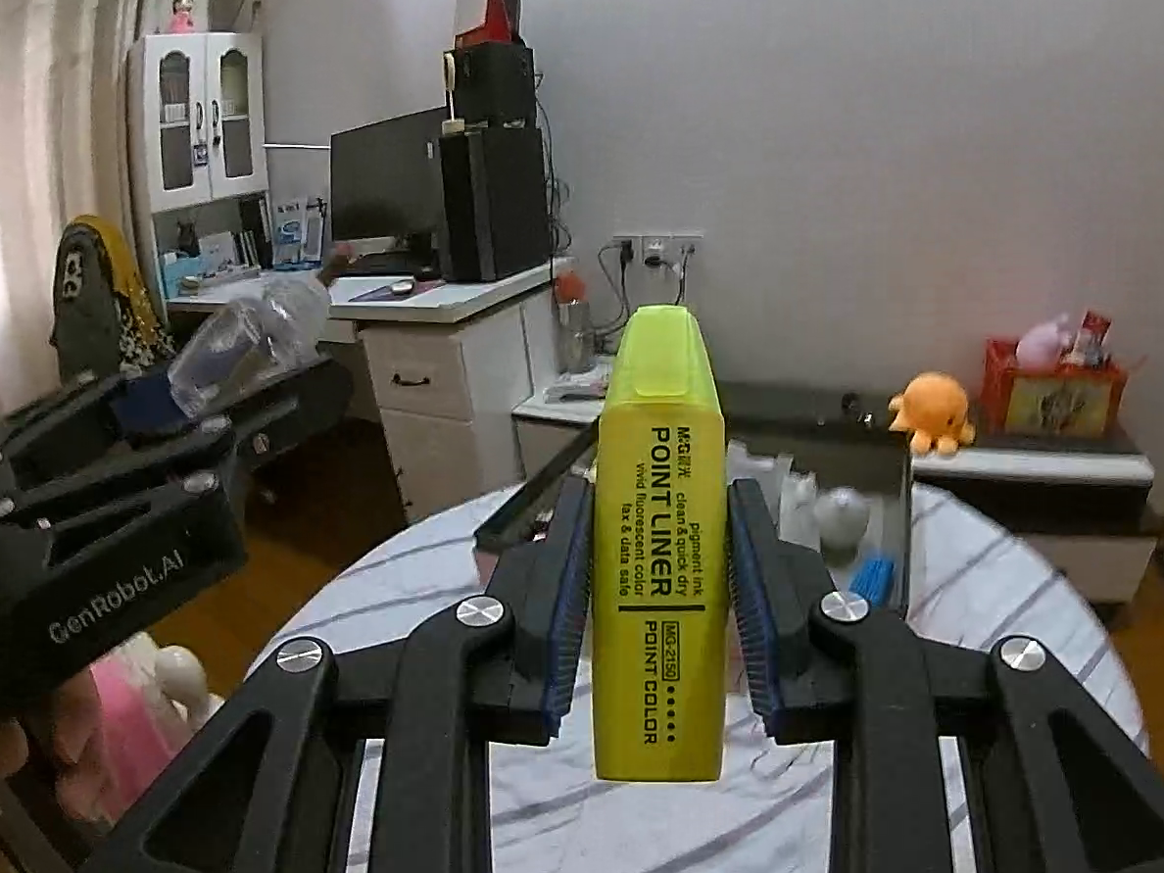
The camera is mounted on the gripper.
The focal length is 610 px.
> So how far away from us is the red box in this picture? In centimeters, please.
108
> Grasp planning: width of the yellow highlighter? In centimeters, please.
2
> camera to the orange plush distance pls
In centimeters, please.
113
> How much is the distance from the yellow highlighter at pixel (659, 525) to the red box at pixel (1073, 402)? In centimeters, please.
134
